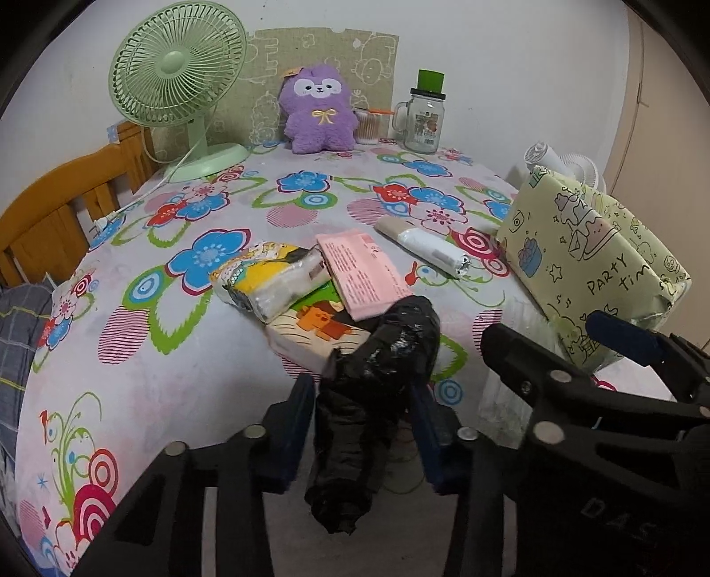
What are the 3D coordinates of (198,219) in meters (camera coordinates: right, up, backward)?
(-0.183, 0.104, -0.263)

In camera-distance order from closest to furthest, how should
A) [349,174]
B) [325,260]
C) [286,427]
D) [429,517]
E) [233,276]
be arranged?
[286,427], [429,517], [233,276], [325,260], [349,174]

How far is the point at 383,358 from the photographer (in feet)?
0.357

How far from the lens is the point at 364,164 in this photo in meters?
0.398

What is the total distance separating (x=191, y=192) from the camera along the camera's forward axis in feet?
1.037

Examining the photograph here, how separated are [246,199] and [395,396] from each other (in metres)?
0.294

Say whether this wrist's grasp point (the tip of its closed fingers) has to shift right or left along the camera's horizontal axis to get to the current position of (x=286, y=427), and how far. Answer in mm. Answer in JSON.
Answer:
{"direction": "left", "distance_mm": 22}

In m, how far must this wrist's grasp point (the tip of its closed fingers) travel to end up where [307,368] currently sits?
0.030

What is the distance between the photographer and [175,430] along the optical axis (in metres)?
0.116

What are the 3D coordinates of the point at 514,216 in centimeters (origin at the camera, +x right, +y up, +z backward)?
(14.1, 8.5, -20.8)

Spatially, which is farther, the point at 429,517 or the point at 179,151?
the point at 179,151

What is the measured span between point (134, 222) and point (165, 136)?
33.0 cm

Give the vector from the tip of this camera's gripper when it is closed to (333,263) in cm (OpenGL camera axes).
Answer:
(-1.5, 6.3, -3.6)

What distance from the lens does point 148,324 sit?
16.1cm

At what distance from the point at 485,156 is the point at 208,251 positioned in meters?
0.791

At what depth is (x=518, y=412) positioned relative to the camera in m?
0.136

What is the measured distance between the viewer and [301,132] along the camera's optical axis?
15.93 inches

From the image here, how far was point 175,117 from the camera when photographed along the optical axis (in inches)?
10.18

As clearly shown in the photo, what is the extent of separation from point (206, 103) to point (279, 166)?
16.8 cm

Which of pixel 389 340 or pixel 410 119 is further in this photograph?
pixel 410 119

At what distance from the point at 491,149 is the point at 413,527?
88.4 cm

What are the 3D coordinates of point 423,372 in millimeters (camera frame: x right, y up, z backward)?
(29, -27, -115)

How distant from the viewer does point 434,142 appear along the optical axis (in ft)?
1.526

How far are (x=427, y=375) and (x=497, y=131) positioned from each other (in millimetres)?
830

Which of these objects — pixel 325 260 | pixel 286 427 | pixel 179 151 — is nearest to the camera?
pixel 286 427

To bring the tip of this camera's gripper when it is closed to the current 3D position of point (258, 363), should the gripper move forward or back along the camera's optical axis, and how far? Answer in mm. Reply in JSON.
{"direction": "forward", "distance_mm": 21}

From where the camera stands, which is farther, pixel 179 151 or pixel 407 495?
pixel 179 151
